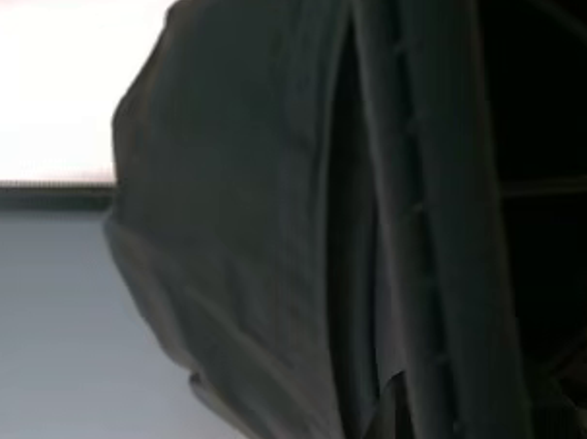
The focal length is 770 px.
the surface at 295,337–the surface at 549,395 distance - 7.6cm
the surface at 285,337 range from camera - 15.0cm
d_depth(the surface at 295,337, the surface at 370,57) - 8.9cm
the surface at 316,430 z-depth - 15.7cm
